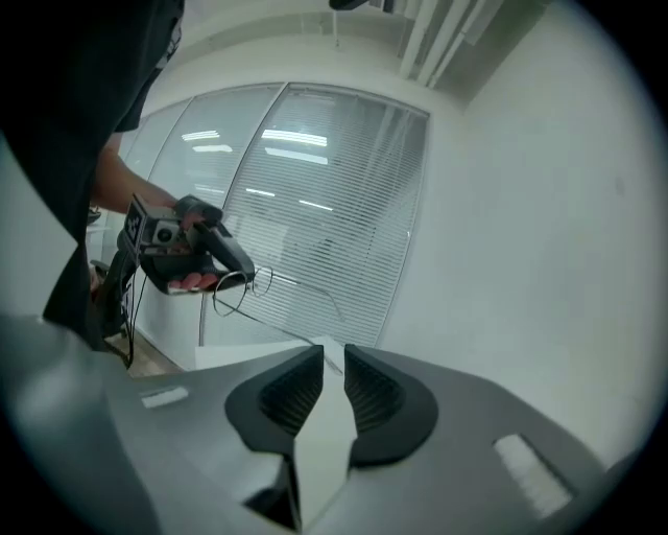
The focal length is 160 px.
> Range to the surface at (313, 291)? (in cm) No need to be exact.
approximately 76 centimetres
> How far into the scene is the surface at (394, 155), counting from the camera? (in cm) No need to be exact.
approximately 78 centimetres
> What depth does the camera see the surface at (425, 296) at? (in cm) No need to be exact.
approximately 62 centimetres
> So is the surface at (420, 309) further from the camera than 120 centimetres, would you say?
no
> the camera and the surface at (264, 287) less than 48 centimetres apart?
no
